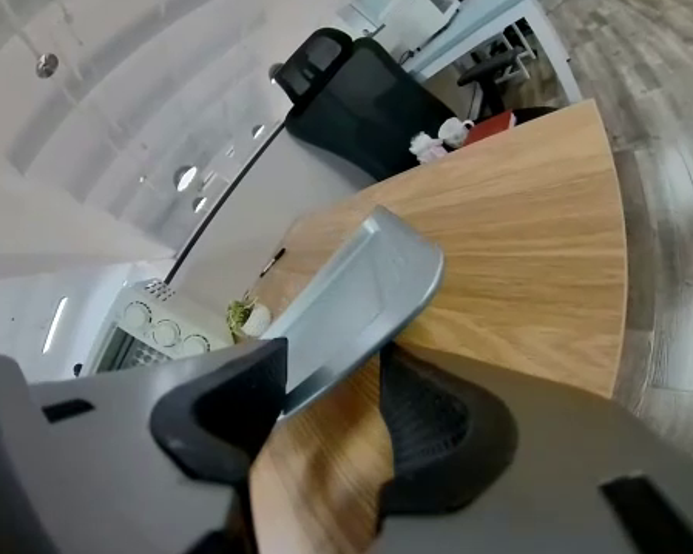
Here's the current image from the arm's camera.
1. I need the actual distance from the surface at (525, 372) to the point at pixel (360, 108), not the on-screen one. Answer in a sentence.
The Euclidean distance from the surface at (525, 372) to the point at pixel (360, 108) measures 89.7 cm.
2. In terms of depth, which comes first from the camera: the point at pixel (360, 108) or the surface at (164, 144)? Answer in a sentence.
Between the surface at (164, 144) and the point at pixel (360, 108), the nearer to the camera turns out to be the point at pixel (360, 108).
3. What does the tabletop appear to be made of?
Wood or wood veneer
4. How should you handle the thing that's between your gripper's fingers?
Keep a firm grip and lower it gently.
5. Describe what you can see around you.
My gripper is holding a shallow grey tray above a wooden table. A small potted plant, a pen and a few other items sit around the table, with a dark high-backed chair beyond it. The room has a white ceiling with round lights and a wood-look floor.
6. Depth of the surface at (141, 272) from the viewer? Answer in a sentence.
Measured from the camera, the surface at (141, 272) is 378.1 cm away.
